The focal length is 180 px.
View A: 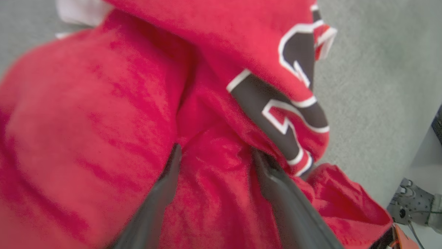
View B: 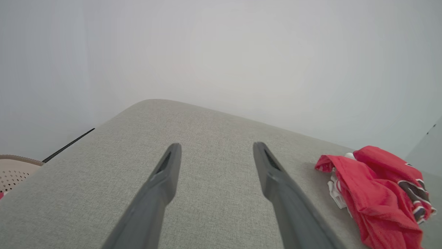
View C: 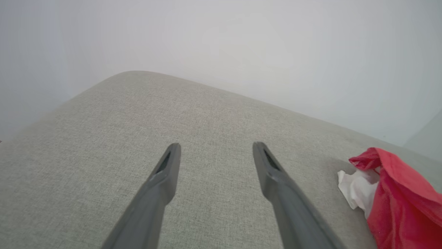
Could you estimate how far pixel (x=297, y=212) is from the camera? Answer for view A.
around 2.4 inches
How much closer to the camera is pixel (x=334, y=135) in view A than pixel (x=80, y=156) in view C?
2.0 inches
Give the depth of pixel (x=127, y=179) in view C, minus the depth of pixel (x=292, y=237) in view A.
5.6 inches
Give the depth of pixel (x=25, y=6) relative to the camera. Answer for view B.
around 18.8 inches
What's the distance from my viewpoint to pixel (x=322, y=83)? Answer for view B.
around 25.9 inches
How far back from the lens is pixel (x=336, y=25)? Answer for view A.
around 7.2 inches
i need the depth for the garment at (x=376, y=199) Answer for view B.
around 9.8 inches
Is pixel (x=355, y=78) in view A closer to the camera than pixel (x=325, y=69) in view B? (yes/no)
yes
